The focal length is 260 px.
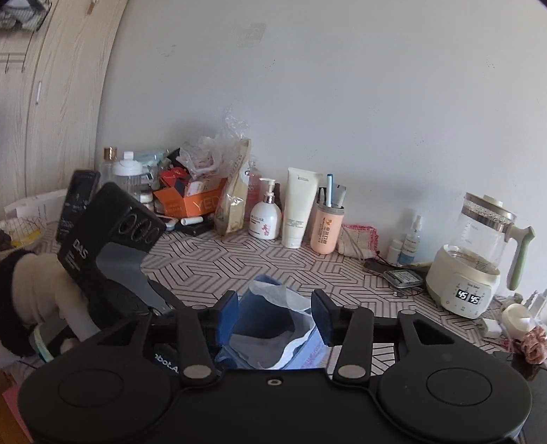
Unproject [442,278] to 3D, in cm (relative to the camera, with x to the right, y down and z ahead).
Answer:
(33.0, 10.5, 42.7)

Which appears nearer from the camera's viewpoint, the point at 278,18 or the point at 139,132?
the point at 278,18

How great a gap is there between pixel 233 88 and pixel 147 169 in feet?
1.139

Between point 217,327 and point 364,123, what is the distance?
2.074 feet

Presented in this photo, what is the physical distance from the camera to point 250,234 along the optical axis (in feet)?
2.111

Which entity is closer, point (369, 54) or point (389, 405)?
point (389, 405)

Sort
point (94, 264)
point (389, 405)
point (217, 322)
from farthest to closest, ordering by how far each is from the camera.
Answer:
point (94, 264)
point (217, 322)
point (389, 405)

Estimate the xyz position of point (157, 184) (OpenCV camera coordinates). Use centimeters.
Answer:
(-32.0, -10.6, 66.9)

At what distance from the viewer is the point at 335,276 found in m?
0.506

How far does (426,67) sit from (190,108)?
0.721m

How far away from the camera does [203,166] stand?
605mm

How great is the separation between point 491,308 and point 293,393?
64.5cm

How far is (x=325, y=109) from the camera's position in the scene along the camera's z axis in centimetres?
63.1

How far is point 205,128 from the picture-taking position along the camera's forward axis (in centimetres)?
77.6

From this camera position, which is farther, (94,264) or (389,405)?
(94,264)

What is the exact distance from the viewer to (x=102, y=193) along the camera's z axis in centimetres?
14.7

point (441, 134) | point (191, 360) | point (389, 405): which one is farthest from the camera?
point (441, 134)

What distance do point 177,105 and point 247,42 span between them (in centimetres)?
32.0

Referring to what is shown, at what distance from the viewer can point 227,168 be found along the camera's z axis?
618 millimetres

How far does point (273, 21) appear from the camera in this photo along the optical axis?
2.036 feet

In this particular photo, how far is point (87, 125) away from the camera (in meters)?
0.920

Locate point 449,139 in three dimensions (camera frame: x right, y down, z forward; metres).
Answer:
(0.435, -0.213, 0.519)

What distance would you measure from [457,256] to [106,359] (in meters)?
0.539
